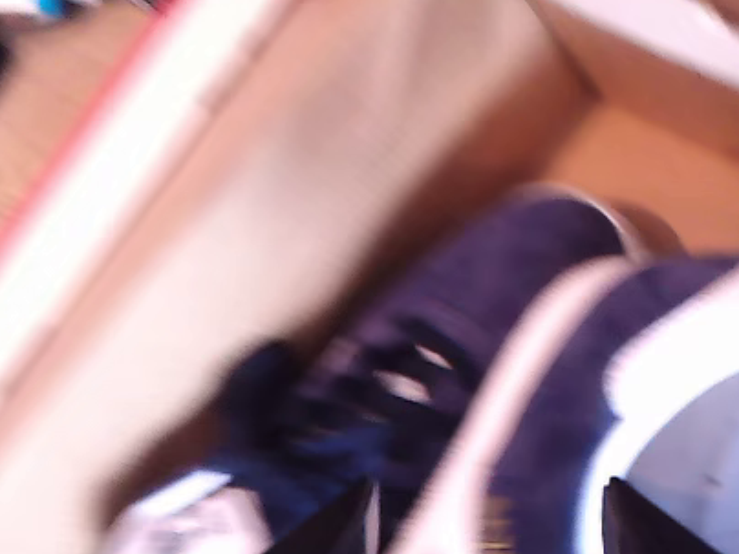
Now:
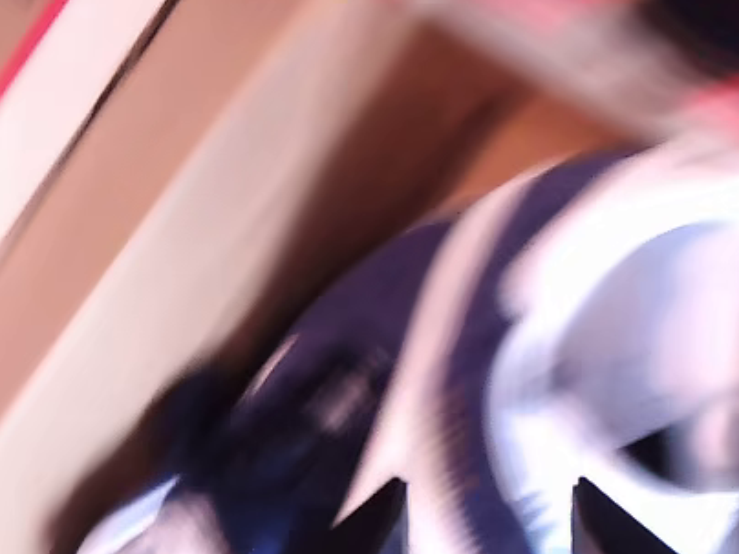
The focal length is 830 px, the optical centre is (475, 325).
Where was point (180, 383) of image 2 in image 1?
[255, 352]
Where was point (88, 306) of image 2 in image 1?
[163, 252]
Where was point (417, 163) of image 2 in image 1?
[527, 138]
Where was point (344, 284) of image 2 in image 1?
[437, 259]
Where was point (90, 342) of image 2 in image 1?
[163, 293]
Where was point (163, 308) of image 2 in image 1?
[242, 265]
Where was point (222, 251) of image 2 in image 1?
[308, 209]
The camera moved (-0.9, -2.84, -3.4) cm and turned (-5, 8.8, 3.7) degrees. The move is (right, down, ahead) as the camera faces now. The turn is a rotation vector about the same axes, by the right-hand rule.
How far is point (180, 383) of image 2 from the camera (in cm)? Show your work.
In image 1: (255, 352)
Lens distortion: small
Corrected for the turn = (255, 352) rotated by (5, -8.8, -3.7) degrees = (112, 298)
Parallax in y = 298 − 383 = -85 px
Pixels from centre = 298 − 325 = -27 px
Depth = (focal length × move down − pixels from centre × move ahead) / parallax = (830 × (-2.84) − (-27) × (-3.4)) / (-85) = (-2357.2 − 91.8) / (-85) = -2449 / (-85) = 28.8 cm
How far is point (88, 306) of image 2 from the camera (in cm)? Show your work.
In image 1: (163, 252)
Lens distortion: small
Corrected for the turn = (163, 252) rotated by (5, -8.8, -3.7) degrees = (-4, 196)
Parallax in y = 196 − 306 = -110 px
Pixels from centre = 196 − 325 = -129 px
Depth = (focal length × move down − pixels from centre × move ahead) / parallax = (830 × (-2.84) − (-129) × (-3.4)) / (-110) = (-2357.2 − 438.6) / (-110) = -2795.8 / (-110) = 25.4 cm
